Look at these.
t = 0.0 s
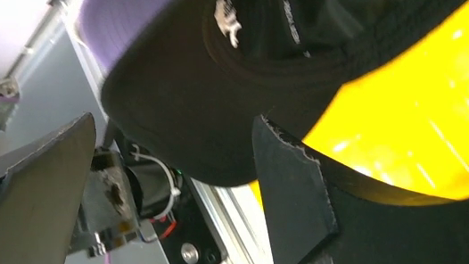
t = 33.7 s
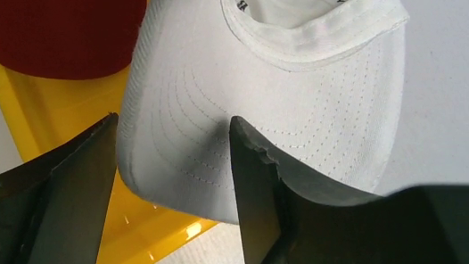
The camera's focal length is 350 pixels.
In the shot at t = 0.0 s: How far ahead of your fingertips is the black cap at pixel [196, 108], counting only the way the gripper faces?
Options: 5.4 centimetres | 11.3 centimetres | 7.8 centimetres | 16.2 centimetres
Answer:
5.4 centimetres
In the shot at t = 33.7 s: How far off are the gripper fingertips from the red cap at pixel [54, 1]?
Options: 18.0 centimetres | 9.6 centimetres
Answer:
18.0 centimetres
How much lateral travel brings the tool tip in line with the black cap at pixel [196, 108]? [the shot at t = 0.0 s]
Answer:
1.2 centimetres right
